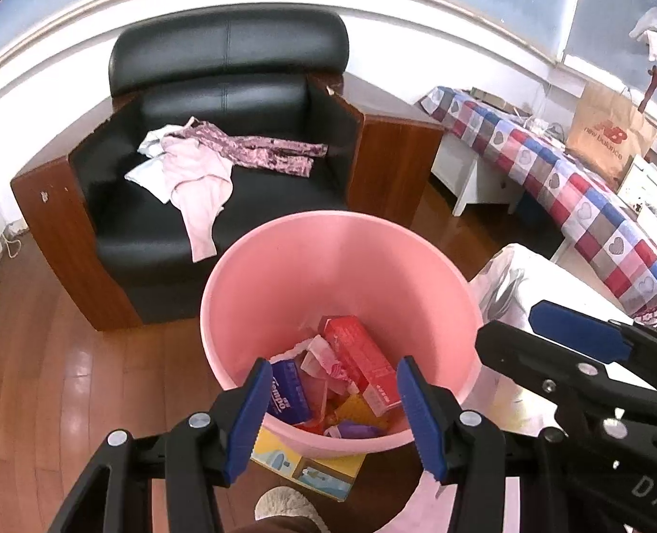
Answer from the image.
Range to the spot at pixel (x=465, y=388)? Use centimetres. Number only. 17.3
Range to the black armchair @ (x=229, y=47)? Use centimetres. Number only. 69.1
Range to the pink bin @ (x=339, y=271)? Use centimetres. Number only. 33.1
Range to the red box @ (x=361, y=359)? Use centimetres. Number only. 32.3
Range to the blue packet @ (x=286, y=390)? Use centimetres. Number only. 29.5
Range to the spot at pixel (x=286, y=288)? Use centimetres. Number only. 31.5
